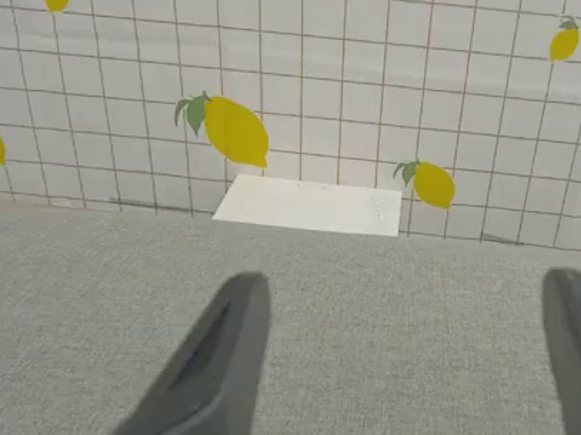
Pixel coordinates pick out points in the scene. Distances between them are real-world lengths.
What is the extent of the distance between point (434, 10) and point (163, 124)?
37.2 centimetres

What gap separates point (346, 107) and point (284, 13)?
0.435 ft

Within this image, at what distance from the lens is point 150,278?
35.7 cm

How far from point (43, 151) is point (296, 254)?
702mm

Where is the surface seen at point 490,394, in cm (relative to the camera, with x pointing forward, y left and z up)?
(27.0, -7.9, -7.0)

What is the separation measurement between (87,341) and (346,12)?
606mm

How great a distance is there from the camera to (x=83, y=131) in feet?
3.156

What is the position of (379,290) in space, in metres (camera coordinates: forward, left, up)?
(0.344, -0.043, -0.036)

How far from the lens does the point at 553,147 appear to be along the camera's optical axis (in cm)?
85.2

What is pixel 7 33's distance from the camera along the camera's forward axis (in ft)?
2.985

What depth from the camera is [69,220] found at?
423 mm

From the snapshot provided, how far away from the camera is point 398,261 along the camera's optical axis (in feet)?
1.210

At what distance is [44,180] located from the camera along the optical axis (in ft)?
3.326

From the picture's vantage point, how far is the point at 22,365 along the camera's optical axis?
0.980 feet

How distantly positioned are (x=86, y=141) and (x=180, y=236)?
2.017 ft

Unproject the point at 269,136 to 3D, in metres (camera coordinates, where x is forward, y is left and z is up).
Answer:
(0.918, 0.027, 0.105)

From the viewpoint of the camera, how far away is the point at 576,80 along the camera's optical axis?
0.807 metres

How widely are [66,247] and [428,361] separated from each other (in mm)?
209
